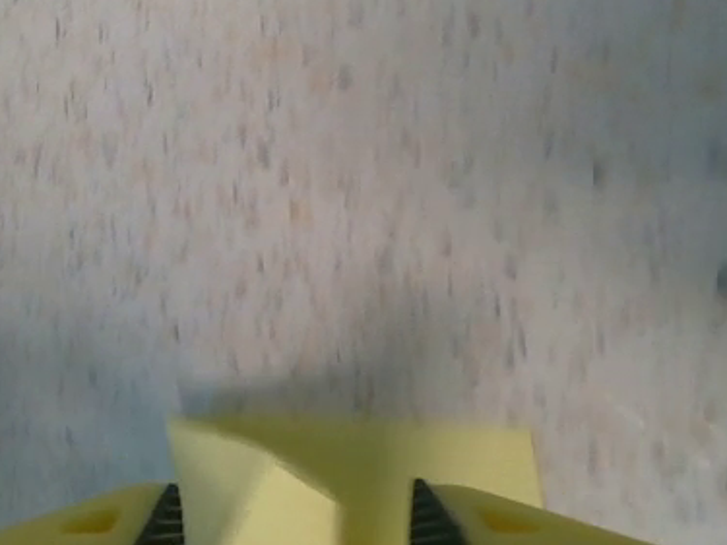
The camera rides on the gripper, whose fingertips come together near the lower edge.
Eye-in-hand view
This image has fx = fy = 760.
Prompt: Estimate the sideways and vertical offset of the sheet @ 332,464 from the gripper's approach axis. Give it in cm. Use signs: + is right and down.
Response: (0.9, 4.8)

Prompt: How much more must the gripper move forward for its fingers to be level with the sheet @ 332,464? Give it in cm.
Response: 6.1

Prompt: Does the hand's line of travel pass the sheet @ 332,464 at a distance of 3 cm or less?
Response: no

